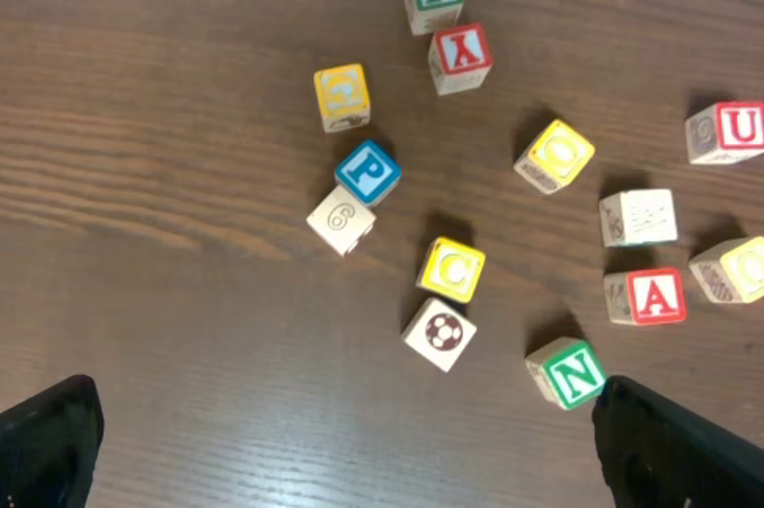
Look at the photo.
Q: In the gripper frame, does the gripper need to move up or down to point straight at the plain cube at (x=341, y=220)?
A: down
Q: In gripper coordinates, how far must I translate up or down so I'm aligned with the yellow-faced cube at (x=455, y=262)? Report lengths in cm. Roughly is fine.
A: down 8
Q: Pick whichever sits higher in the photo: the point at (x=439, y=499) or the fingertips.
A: the fingertips
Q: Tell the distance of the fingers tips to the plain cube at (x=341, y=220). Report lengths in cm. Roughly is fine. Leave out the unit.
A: 21
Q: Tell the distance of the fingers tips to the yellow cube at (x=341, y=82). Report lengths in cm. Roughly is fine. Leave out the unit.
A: 25
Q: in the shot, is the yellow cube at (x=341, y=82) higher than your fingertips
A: yes
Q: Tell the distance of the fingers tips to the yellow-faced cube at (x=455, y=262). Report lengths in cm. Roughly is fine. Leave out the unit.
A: 21
